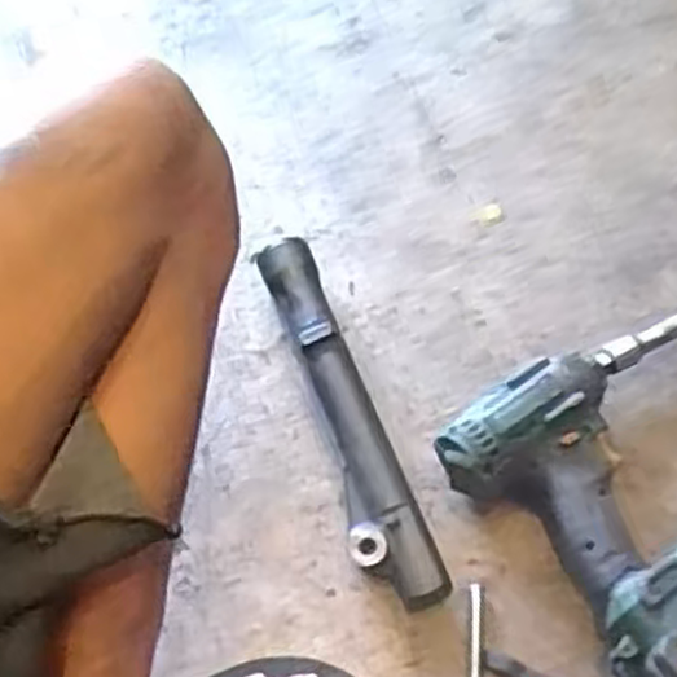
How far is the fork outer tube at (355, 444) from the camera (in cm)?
74.4
